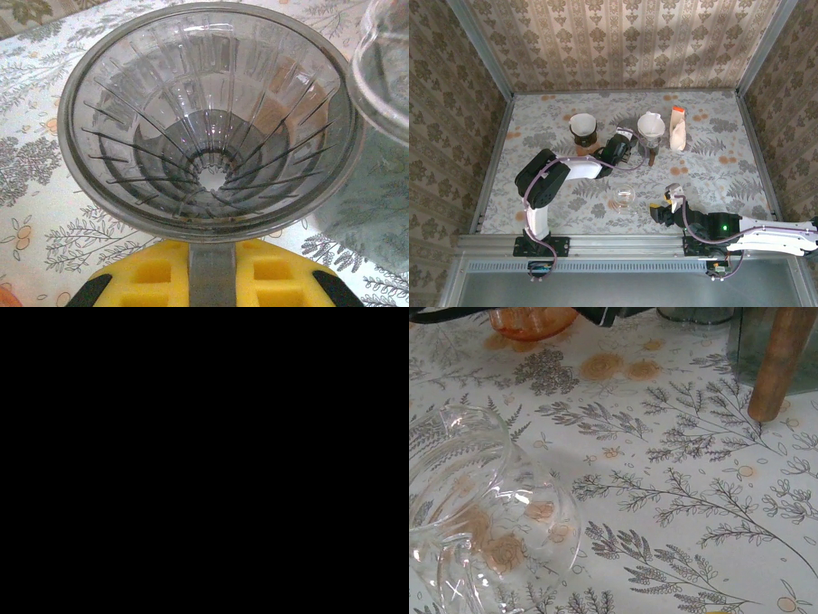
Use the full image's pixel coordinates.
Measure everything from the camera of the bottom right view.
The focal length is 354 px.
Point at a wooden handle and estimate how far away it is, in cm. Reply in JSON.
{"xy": [781, 348], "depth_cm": 19.5}
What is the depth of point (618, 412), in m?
0.294
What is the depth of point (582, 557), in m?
0.227
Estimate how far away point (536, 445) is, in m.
0.294
